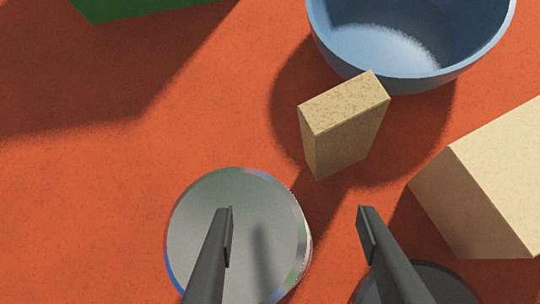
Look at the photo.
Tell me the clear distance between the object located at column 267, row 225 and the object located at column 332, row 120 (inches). 1.1in
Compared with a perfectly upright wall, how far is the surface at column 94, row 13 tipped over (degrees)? 0°
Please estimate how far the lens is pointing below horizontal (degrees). 71°
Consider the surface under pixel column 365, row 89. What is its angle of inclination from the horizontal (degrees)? 0°
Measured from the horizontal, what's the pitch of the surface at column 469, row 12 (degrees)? 67°
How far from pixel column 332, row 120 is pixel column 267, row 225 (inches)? 2.5in
